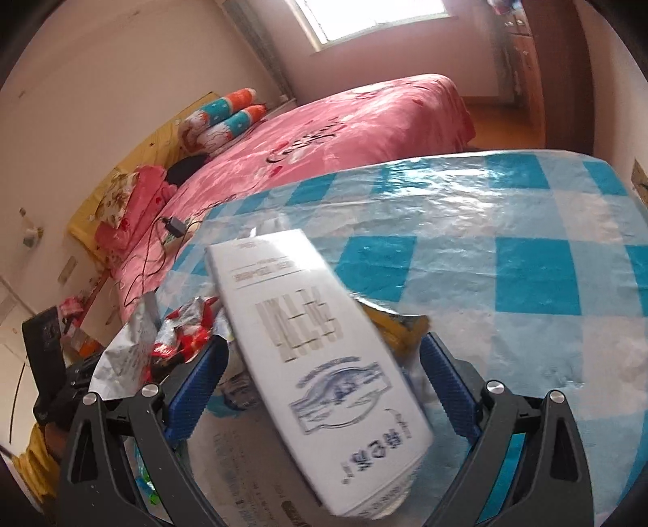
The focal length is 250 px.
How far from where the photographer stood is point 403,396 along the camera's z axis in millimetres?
81

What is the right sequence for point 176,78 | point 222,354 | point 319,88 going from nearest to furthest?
point 222,354 → point 176,78 → point 319,88

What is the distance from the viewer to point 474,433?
54 millimetres

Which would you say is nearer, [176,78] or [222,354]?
[222,354]

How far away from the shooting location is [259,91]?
7.639 ft

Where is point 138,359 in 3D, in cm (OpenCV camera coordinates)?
(-13.1, 6.4, 12.7)

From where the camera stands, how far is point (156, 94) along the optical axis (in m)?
1.52

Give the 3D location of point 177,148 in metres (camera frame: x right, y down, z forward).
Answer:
(-1.377, -1.095, 1.801)

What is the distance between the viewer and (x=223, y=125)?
1.67 meters

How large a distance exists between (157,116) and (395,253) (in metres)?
2.60

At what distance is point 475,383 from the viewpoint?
0.227 ft

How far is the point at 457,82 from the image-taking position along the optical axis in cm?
151.3

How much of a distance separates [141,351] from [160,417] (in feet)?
0.36

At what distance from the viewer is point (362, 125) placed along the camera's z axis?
2.130 ft

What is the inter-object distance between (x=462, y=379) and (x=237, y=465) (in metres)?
0.14

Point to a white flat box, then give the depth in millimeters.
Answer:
(324,365), 84 millimeters

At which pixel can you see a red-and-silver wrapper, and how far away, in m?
[186, 328], 0.171 m

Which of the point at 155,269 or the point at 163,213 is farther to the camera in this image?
the point at 163,213

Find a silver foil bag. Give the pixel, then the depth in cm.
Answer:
[130, 353], 11.8 cm

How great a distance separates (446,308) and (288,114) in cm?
185.7
